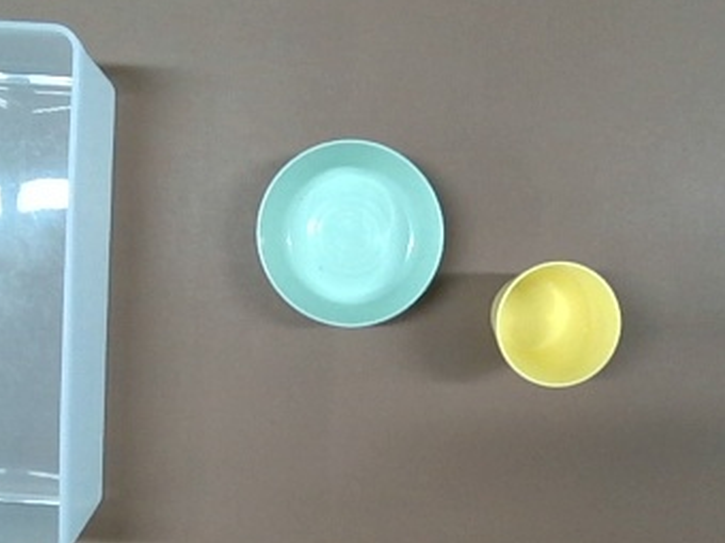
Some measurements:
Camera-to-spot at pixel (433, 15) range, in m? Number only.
0.58
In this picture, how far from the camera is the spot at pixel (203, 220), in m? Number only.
0.58
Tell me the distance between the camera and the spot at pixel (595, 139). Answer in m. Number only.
0.58
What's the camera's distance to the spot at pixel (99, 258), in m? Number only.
0.55
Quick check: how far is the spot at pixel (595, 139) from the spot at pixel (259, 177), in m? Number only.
0.23
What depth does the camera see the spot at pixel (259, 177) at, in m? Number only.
0.58
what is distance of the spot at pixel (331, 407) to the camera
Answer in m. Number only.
0.58
